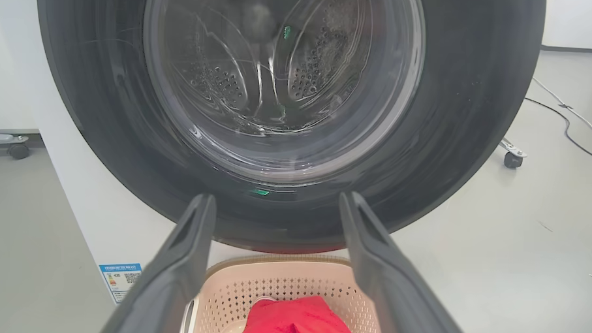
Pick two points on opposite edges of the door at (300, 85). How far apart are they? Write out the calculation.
True span ~ 42.7 cm
Edges: (56, 85), (528, 85)
Span in the image = 528 - 56 = 472 px
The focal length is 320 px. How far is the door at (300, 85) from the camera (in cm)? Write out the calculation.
Depth = focal length * true span / span in the image = 320 * 42.7 / 472 = 28.9 cm
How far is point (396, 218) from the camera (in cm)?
36.1
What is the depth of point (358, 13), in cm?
35.0
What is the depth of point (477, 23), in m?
0.288
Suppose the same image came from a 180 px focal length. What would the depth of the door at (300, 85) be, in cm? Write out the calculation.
Depth = focal length * true span / span in the image = 180 * 42.7 / 472 = 16.3 cm
